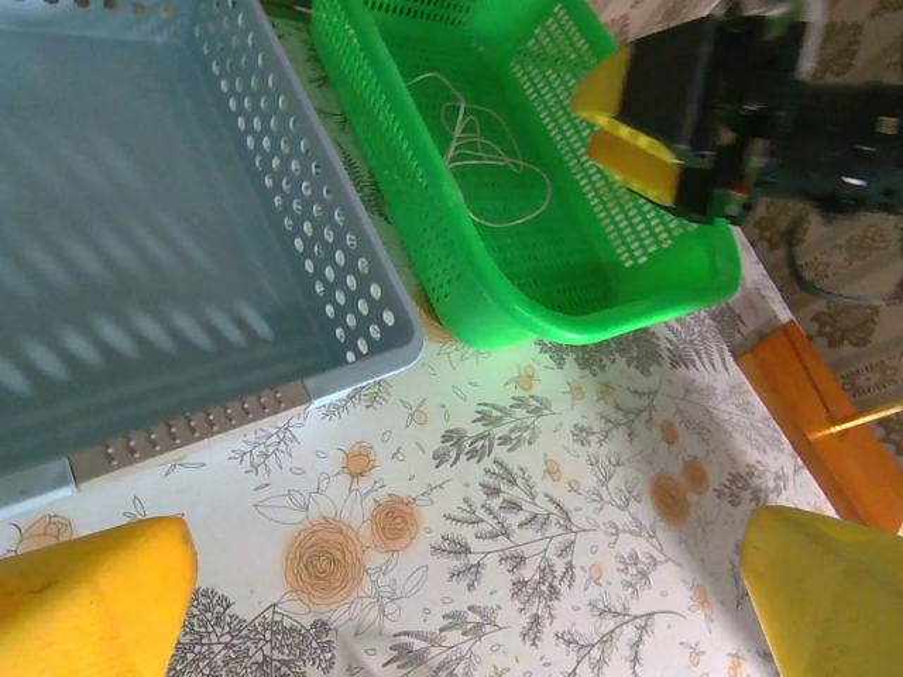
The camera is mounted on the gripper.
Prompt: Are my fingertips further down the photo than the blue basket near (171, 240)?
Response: yes

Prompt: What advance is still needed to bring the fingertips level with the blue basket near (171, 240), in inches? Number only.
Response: 8.8

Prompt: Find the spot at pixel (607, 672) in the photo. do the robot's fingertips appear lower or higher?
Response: higher

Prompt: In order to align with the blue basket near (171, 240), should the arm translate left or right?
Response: left

